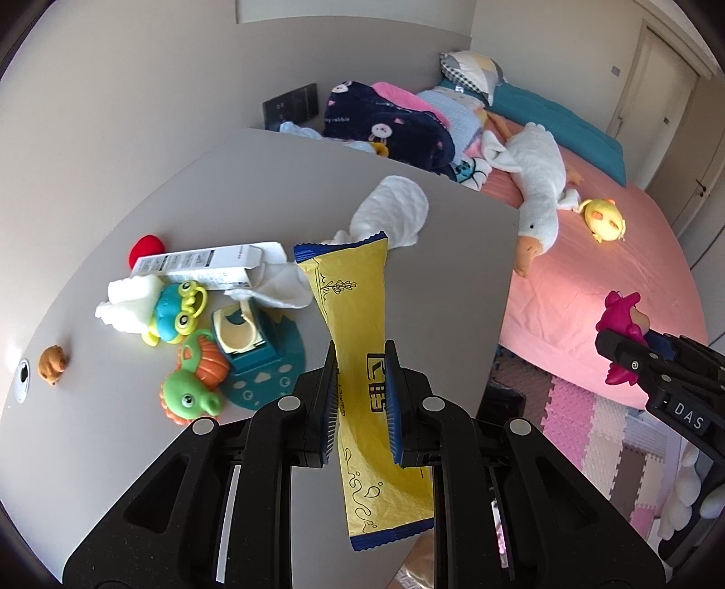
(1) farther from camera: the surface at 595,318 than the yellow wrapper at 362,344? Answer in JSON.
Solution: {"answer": true}
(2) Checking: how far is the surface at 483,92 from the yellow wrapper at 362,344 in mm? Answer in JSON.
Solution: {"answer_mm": 1786}
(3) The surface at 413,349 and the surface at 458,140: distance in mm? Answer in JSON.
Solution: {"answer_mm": 749}
